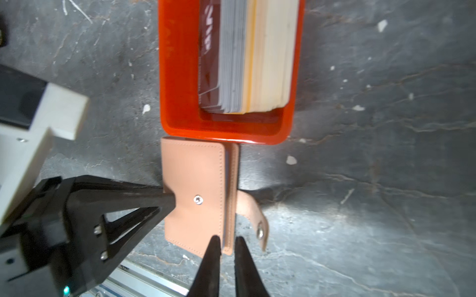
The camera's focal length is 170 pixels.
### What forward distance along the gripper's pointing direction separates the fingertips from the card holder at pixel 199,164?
6.4 cm.

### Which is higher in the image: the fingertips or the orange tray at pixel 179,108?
The orange tray at pixel 179,108.

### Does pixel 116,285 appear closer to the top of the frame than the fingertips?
No.

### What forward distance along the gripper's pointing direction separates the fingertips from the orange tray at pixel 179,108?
7.7 cm.

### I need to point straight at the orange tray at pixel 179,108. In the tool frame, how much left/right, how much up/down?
Left 3.9 cm, up 5.3 cm.

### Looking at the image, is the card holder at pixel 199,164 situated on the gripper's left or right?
Left.

